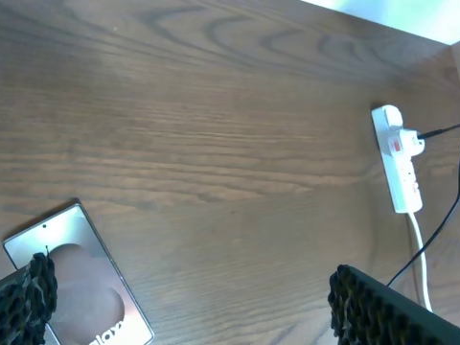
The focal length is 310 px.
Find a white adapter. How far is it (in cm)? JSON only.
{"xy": [402, 145], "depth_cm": 55.0}
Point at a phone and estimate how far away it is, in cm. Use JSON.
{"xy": [97, 316], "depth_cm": 30.6}
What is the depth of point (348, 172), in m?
0.541
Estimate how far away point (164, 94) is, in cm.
40.0
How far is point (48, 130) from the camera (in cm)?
32.6
